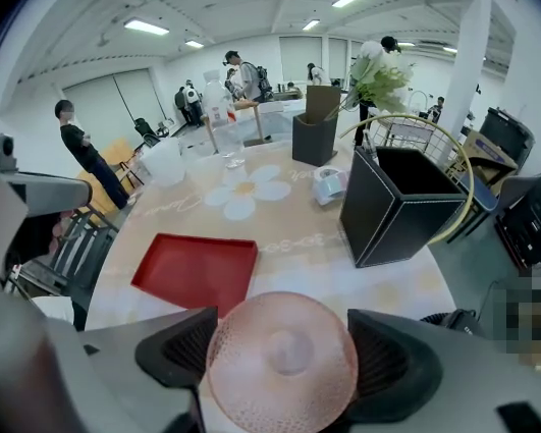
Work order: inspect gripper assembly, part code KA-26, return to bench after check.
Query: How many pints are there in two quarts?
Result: Four pints
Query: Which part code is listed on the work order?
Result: KA-26
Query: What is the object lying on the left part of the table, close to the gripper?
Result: A shallow red tray
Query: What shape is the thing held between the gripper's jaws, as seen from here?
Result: It looks round from this angle.
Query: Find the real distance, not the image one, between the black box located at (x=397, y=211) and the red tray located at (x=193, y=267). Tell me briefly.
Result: Just about 249mm.
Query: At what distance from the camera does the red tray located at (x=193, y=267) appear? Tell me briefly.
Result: 206mm, roughly.
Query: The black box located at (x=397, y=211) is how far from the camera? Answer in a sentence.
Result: That's 93mm.
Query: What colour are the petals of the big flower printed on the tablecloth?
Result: The petals of the printed flower are white.
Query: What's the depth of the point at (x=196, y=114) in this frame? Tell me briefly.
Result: Roughly 3878mm from the viewpoint.
